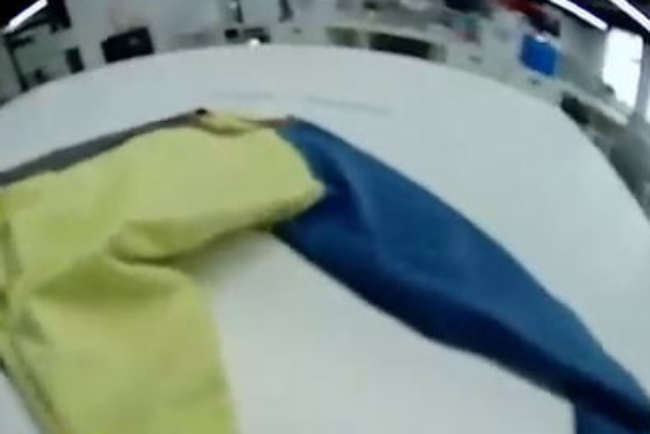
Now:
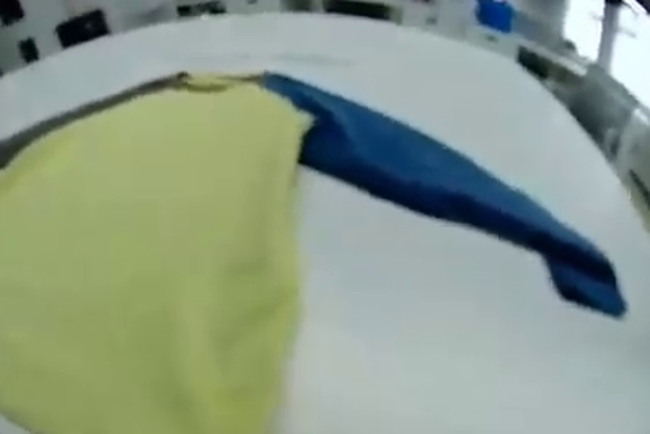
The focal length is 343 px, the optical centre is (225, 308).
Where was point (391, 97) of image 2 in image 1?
[426, 156]
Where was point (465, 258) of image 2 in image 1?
[470, 409]
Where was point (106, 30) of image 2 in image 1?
[151, 48]
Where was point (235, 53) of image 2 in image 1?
[264, 88]
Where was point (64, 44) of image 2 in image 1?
[107, 59]
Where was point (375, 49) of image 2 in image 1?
[417, 94]
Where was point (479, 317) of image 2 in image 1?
out of view
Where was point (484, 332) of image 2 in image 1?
out of view
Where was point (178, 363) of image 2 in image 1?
out of view
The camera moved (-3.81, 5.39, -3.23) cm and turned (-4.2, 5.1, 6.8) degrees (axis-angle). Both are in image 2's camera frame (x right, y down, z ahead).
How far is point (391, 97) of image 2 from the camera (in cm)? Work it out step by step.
Same point in image 1: (426, 156)
Lens distortion: too large to triangulate
Estimated depth ≈ 30.3 cm
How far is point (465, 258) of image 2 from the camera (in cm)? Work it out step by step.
Same point in image 1: (470, 409)
Lens distortion: too large to triangulate
Estimated depth ≈ 16.8 cm
